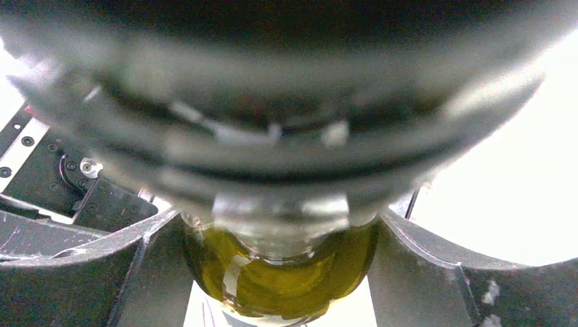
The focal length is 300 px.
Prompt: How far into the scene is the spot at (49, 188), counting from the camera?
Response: It's 18.4 centimetres away.

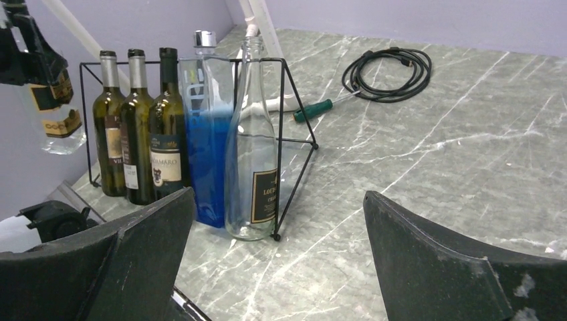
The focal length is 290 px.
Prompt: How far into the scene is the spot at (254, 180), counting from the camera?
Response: It's 41.7 centimetres away.

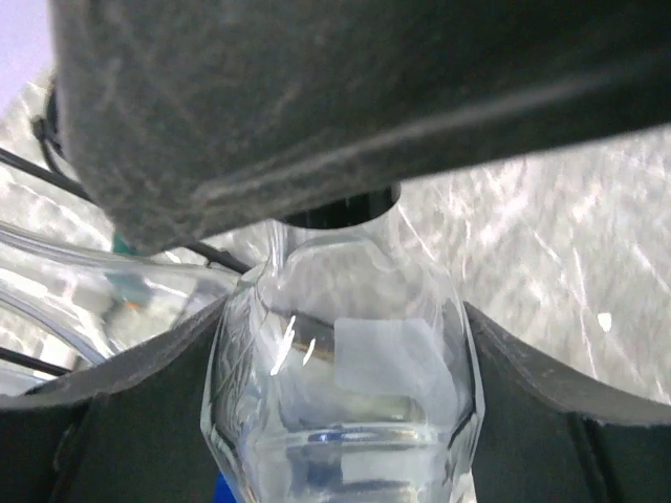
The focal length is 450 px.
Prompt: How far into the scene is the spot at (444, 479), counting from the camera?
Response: It's 11.4 centimetres away.

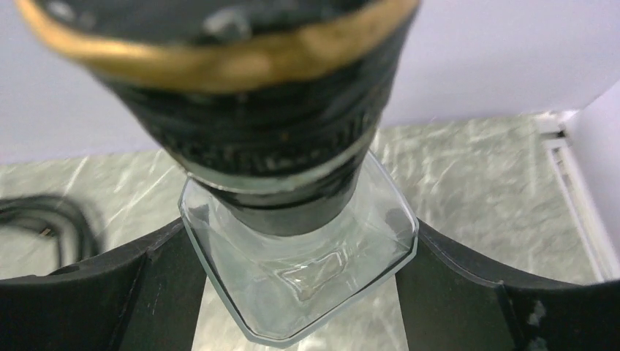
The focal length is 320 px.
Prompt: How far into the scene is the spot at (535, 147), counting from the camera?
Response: It's 31.6 centimetres away.

